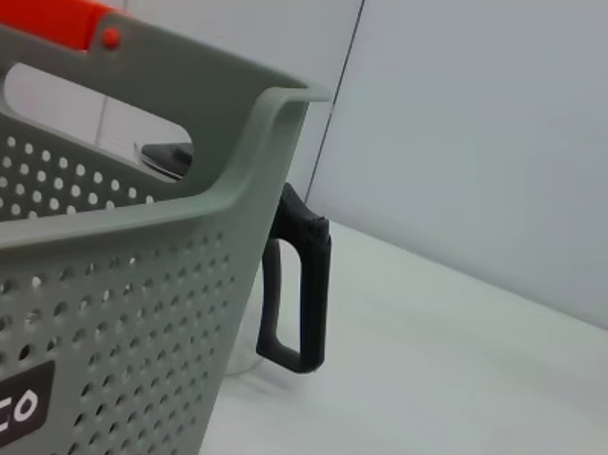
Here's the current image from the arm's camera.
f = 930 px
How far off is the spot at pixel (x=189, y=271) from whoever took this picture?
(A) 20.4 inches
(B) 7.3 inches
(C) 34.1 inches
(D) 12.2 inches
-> D
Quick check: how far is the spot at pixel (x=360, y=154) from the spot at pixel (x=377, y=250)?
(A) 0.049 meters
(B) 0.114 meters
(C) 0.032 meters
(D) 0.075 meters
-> B
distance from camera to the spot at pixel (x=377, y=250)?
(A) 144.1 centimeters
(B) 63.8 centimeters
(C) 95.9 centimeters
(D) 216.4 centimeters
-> C
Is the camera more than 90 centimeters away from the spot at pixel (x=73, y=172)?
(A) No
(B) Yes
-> A
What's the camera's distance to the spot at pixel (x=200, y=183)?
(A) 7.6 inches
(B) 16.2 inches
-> B
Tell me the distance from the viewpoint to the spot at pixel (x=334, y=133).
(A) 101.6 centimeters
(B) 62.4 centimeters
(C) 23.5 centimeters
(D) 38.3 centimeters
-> A
